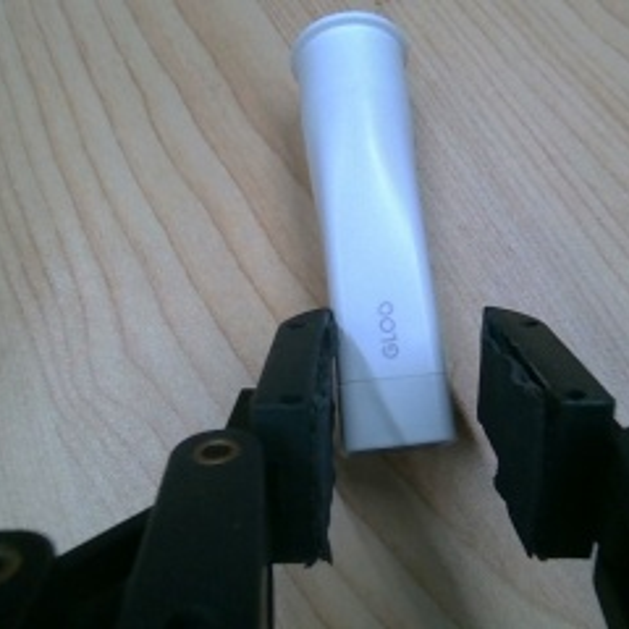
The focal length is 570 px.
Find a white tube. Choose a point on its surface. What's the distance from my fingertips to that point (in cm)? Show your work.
Where the fingertips would meet: pixel (405, 347), depth ≈ 11.2 cm
White tube: pixel (347, 51), depth ≈ 11.6 cm
Ahead = object depth - fingertip depth = 11.6 - 11.2 = 0.4 cm
Right of the fingertips ≈ -1.2 cm
Down from the fingertips ≈ -6.0 cm
Straight-line distance = √(ahead² + right² + down²) = √(0.4² + (-1.2)² + (-6.0)²) = 6.1 cm
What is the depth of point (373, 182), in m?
0.110
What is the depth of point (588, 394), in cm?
6.9
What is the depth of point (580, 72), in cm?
14.6
